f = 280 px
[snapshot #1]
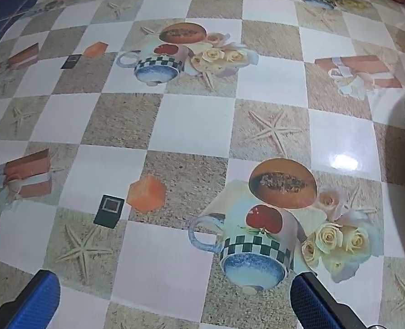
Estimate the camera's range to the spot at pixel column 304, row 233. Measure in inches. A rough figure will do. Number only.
7
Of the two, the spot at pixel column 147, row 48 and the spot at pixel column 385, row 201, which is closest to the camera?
spot at pixel column 385, row 201
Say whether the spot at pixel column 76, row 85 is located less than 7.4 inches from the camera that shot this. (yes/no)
no
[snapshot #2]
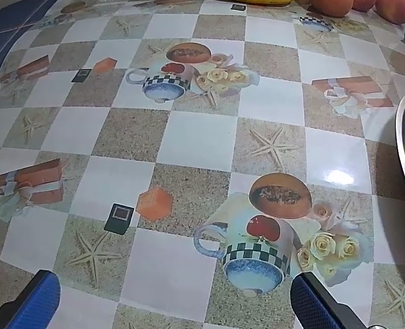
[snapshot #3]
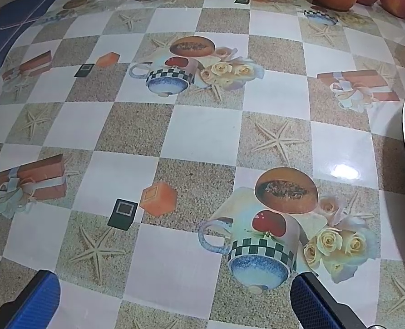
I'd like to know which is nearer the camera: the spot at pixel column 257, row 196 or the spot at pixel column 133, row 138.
spot at pixel column 257, row 196
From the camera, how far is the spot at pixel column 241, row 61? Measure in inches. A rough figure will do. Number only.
12
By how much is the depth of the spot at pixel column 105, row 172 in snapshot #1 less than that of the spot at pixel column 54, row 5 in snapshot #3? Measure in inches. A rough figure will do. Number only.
8
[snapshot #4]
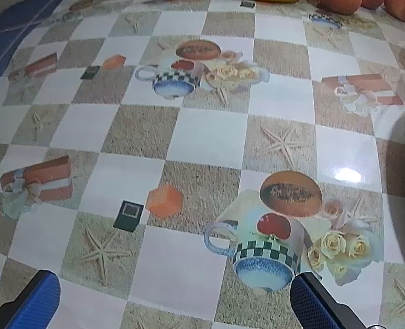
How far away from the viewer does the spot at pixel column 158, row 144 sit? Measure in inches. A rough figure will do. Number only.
10
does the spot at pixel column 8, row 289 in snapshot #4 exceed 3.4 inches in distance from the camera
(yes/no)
yes
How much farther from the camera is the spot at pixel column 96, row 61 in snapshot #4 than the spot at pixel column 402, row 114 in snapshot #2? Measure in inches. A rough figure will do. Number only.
4
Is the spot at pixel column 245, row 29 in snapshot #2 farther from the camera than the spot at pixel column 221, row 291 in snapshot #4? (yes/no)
yes
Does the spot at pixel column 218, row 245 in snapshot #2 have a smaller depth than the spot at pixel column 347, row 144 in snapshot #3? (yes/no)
yes
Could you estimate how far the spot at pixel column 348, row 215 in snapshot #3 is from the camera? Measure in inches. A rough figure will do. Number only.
8
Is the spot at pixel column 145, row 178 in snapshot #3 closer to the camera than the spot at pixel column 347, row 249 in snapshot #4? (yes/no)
no
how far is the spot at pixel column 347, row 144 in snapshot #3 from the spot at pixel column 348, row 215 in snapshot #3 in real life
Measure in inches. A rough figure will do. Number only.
3
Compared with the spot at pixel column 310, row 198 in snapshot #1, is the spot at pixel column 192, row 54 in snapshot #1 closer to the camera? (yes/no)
no
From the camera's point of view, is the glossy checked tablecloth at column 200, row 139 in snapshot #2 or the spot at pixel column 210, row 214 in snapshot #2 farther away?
glossy checked tablecloth at column 200, row 139 in snapshot #2
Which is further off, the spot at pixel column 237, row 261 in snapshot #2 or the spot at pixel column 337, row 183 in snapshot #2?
spot at pixel column 337, row 183 in snapshot #2
